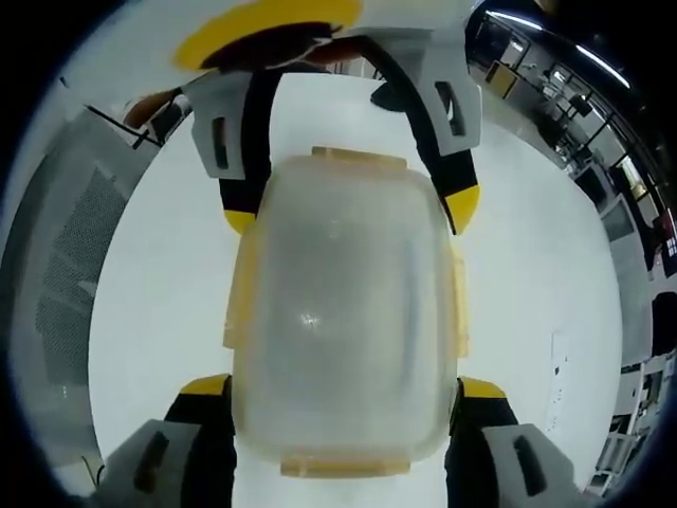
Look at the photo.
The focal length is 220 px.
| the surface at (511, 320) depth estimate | 18.2 centimetres |
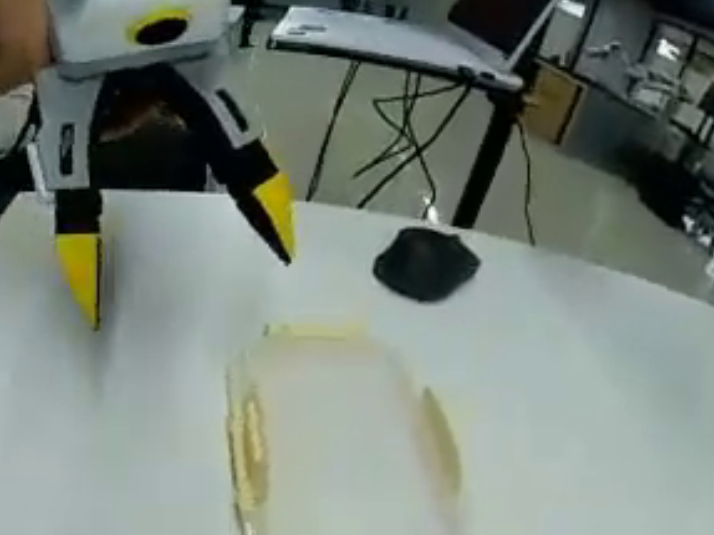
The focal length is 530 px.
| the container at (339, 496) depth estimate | 23.7 centimetres |
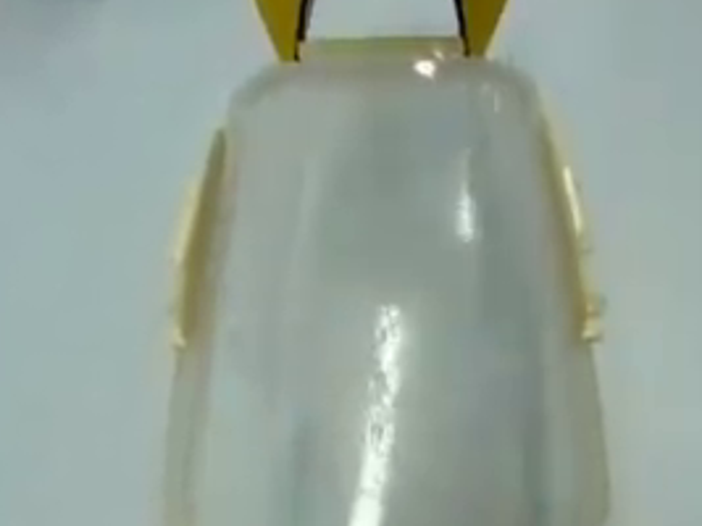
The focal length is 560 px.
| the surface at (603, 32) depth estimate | 34.3 centimetres |
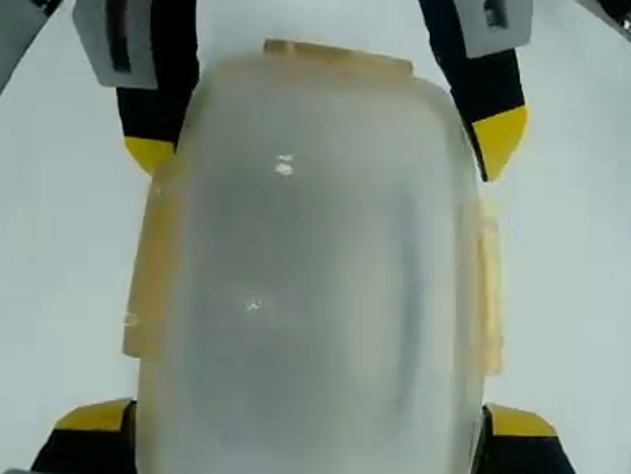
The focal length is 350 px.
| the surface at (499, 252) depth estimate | 19.2 centimetres |
